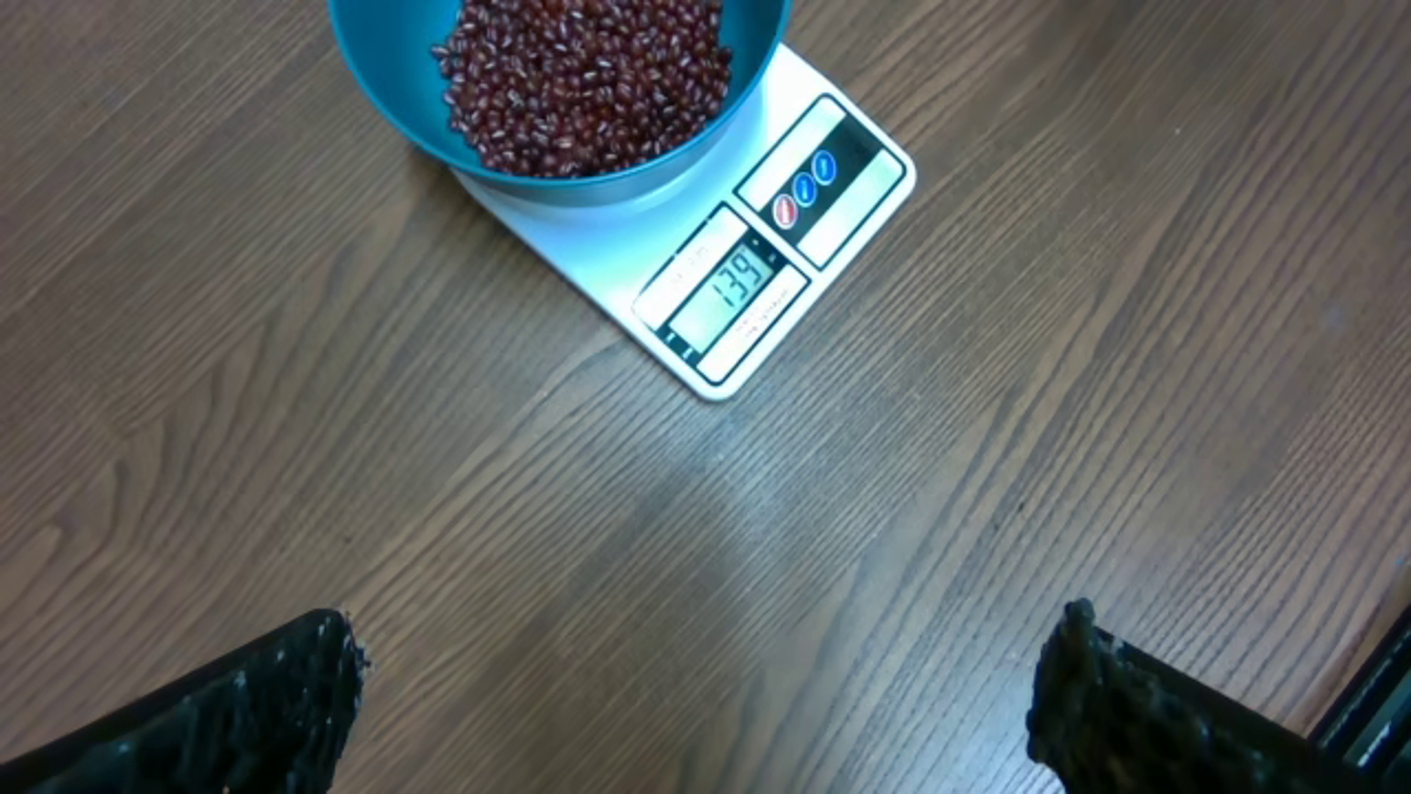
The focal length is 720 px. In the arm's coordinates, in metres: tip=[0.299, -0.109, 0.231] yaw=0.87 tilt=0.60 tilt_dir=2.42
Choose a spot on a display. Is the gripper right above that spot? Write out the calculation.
Display: at (724, 281)
Spot straight below the gripper: (699, 548)
Gap right in the image ≈ 0.010 m
Gap up in the image ≈ 0.121 m
Image right, in the arm's axes = (cos(yaw), sin(yaw)) = (cos(0.87), sin(0.87)) = (0.645, 0.764)
Image up, in the arm's axes = (-sin(yaw), cos(yaw)) = (-0.764, 0.645)
Move = gap right · image right + gap up · image up = 0.010 · (0.645, 0.764) + 0.121 · (-0.764, 0.645) = (-0.086, 0.086) m
Target = tip + move = (0.299, -0.109) + (-0.086, 0.086) = (0.213, -0.023) m
Length of the move = √((-0.086)² + 0.086²) = 0.122 m
Lined up (within 0.02 m)? 0.122 ≥ 0.02, so no
